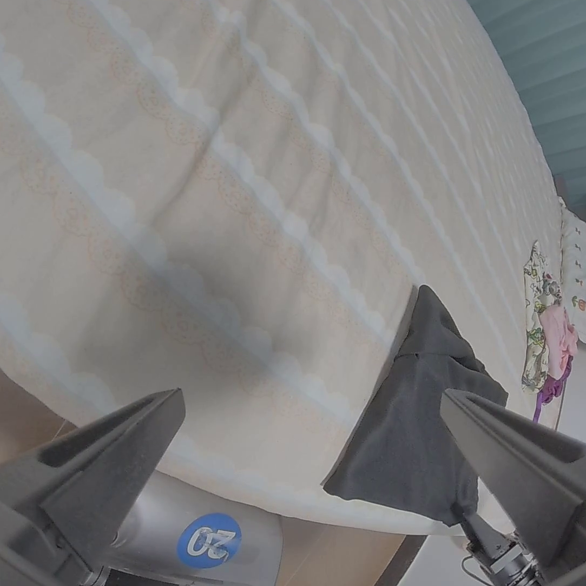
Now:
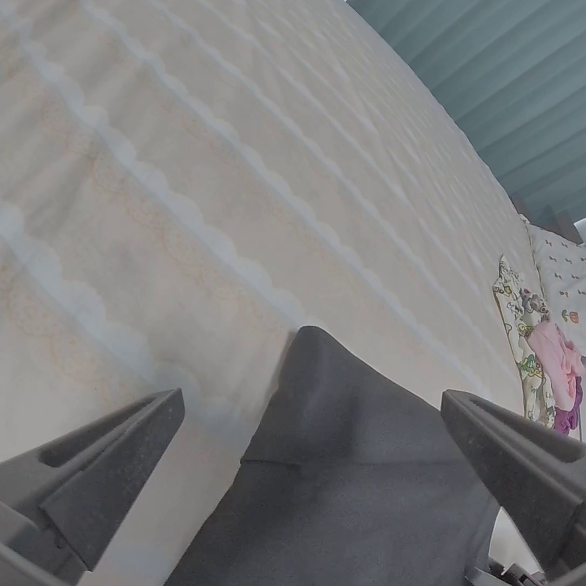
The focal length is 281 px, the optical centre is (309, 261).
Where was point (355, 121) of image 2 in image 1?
[456, 121]
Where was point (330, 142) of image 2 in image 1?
[442, 147]
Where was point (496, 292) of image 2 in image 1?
[526, 273]
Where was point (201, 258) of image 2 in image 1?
[386, 247]
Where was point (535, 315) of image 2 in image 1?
[550, 297]
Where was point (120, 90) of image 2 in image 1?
[329, 107]
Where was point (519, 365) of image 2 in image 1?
[528, 333]
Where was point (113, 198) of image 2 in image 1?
[345, 206]
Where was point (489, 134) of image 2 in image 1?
[550, 112]
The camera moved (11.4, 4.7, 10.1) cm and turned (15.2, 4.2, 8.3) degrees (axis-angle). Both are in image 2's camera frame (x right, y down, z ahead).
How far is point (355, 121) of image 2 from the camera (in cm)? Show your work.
In image 1: (456, 121)
Lens distortion: too large to triangulate
Depth ≈ 34.9 cm
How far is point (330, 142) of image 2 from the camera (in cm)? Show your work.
In image 1: (442, 147)
Lens distortion: too large to triangulate
Depth ≈ 28.5 cm
